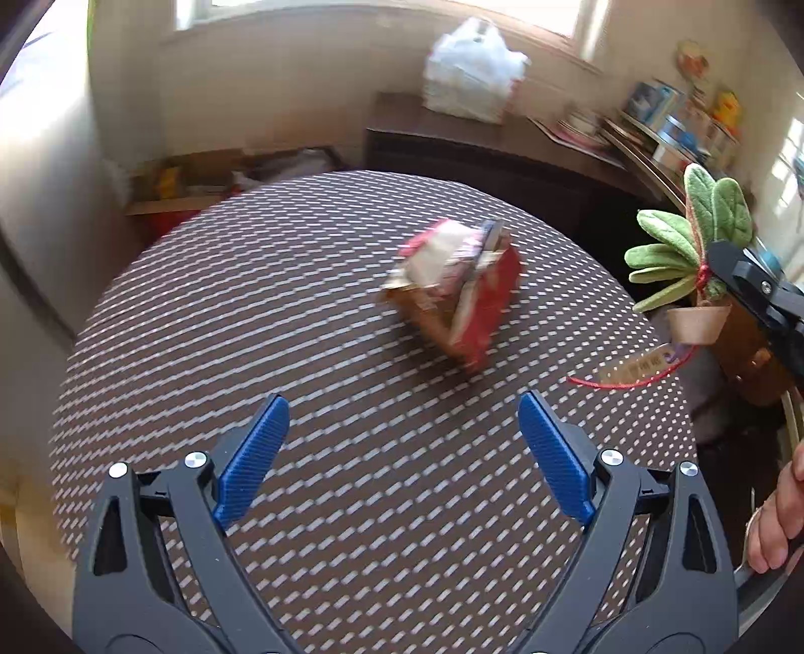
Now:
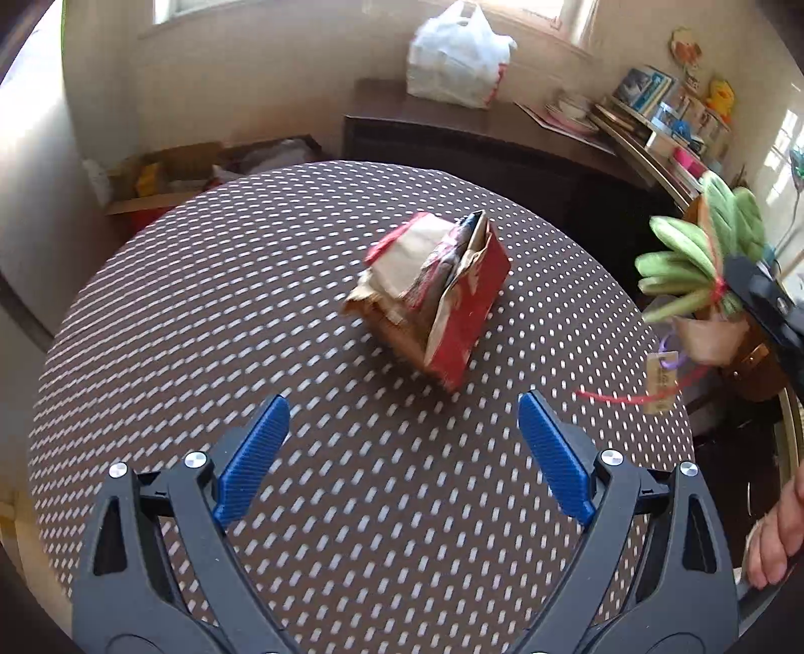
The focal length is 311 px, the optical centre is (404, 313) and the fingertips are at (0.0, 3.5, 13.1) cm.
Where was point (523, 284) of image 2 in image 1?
[534, 285]
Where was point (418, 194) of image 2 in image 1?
[439, 203]
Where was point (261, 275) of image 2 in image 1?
[293, 272]
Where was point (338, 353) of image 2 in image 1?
[374, 337]
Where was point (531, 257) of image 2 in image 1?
[541, 261]
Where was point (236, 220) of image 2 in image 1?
[263, 224]
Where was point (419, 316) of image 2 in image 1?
[446, 304]
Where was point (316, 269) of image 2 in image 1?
[348, 266]
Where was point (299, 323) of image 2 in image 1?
[330, 314]
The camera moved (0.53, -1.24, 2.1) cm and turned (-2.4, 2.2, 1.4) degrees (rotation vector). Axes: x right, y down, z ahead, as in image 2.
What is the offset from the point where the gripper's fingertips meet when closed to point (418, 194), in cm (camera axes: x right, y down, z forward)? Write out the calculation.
In image 1: (439, 203)
Lens distortion: small
With the camera's turn undone = (439, 203) rotated by (2.4, -2.2, -1.4) degrees = (425, 188)
Shift in x = 425 − 418 = 7 px, too small to triangulate
Depth ≈ 29.4 cm
Right of the camera ≈ 1.4 cm
Down from the camera ≈ -11.8 cm
Offset = (right, down, depth) − fingertips = (1.4, -11.8, 29.4) − (0.0, 3.5, 13.1) = (1.4, -15.3, 16.3) cm
Is that point where the fingertips would close? no
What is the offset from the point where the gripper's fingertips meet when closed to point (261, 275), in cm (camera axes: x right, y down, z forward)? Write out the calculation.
In image 1: (293, 272)
Lens distortion: too large to triangulate
Depth ≈ 20.7 cm
Right of the camera ≈ -10.3 cm
Down from the camera ≈ -2.7 cm
Offset = (right, down, depth) − fingertips = (-10.3, -2.7, 20.7) − (0.0, 3.5, 13.1) = (-10.3, -6.2, 7.6) cm
Is that point where the fingertips would close? no
